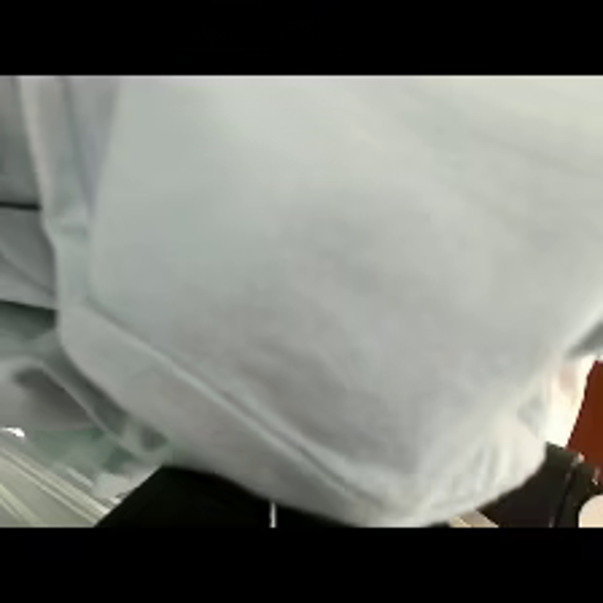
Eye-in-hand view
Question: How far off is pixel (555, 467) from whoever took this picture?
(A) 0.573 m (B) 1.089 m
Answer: A

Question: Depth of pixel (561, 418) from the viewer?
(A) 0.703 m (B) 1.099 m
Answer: A

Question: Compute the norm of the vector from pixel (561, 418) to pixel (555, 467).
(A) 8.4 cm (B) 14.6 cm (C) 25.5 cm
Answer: B

